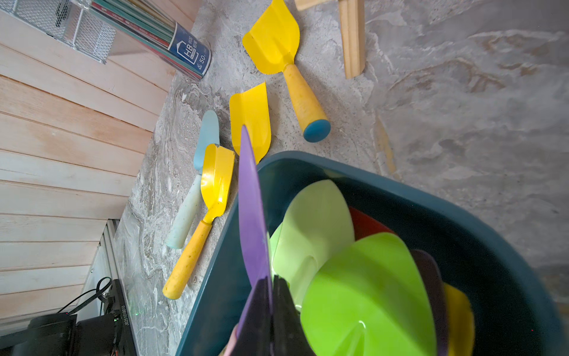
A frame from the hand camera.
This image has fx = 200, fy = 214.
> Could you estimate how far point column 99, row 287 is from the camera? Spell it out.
Eighteen inches
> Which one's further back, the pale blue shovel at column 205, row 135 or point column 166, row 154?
Point column 166, row 154
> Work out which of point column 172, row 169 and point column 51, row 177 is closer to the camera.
Point column 172, row 169
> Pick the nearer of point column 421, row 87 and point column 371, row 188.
Point column 371, row 188
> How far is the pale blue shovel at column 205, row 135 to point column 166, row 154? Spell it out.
Six inches
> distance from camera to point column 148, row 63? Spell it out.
Twenty-one inches
